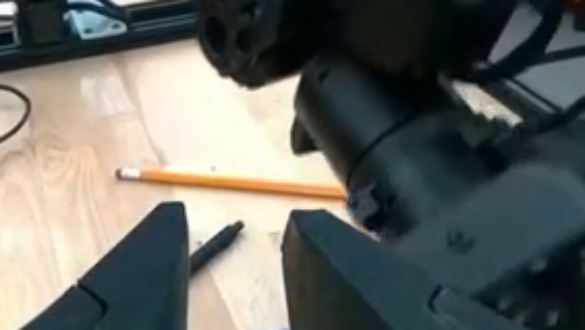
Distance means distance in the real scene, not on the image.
Between the spot at (x=71, y=239) and the spot at (x=249, y=40), how far is it? Answer: It's about 23.6 cm.
Between the spot at (x=5, y=214) and the spot at (x=220, y=328), how far is it? Answer: It's about 18.6 cm.
Between the spot at (x=530, y=142) and the spot at (x=374, y=36), how far is it? Answer: It's about 6.3 cm.
